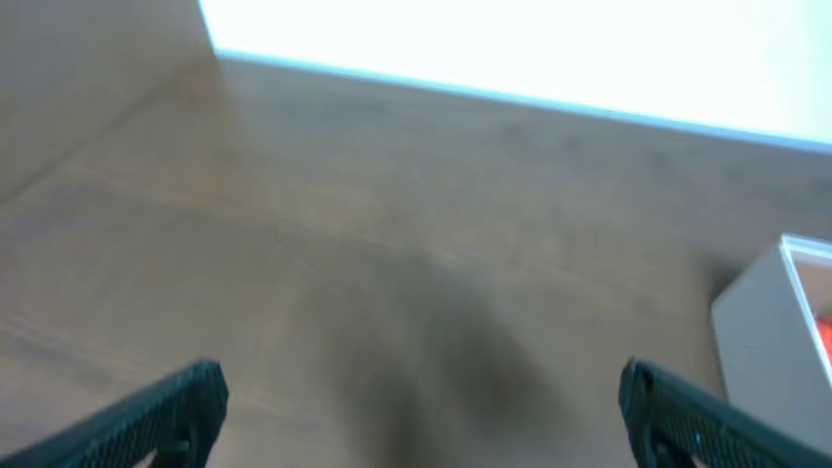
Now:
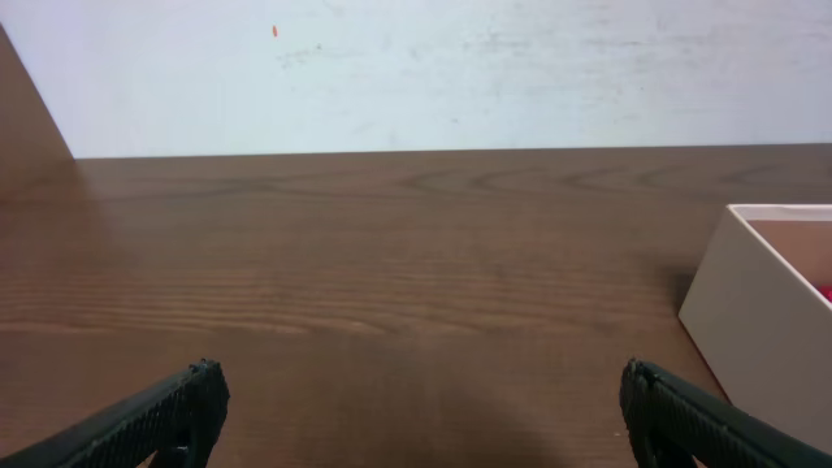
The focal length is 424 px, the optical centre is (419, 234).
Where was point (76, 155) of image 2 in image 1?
[214, 50]
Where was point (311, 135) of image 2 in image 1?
[421, 66]
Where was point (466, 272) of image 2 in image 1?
[540, 231]
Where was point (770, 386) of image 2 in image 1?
[756, 380]
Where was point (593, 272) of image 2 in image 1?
[649, 253]
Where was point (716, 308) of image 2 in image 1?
[741, 313]
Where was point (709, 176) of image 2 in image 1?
[797, 177]
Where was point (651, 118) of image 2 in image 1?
[759, 106]
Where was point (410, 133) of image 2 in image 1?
[513, 80]
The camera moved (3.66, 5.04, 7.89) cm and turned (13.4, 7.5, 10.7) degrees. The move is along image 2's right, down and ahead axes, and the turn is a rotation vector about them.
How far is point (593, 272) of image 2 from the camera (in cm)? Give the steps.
Match in image 1: (649, 253)
Lens distortion: small
With the camera's turn undone = (649, 253) rotated by (-13.4, -7.5, -10.7) degrees = (595, 313)
Parallax in y = 313 − 272 = 41 px
Pixels from centre = 313 − 234 = 79 px
Depth = (focal length × move down − pixels from centre × move ahead) / parallax = (424 × 5.04 − 79 × 7.89) / 41 = (2136.96 − 623.31) / 41 = 1513.65 / 41 = 36.9 cm
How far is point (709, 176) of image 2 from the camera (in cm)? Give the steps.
Match in image 1: (797, 177)
Lens distortion: small
With the camera's turn undone = (797, 177) rotated by (-13.4, -7.5, -10.7) degrees = (695, 220)
Parallax in y = 220 − 176 = 44 px
Pixels from centre = 220 − 234 = -14 px
Depth = (focal length × move down − pixels from centre × move ahead) / parallax = (424 × 5.04 − (-14) × 7.89) / 44 = (2136.96 − (-110.46)) / 44 = 2247.42 / 44 = 51.1 cm
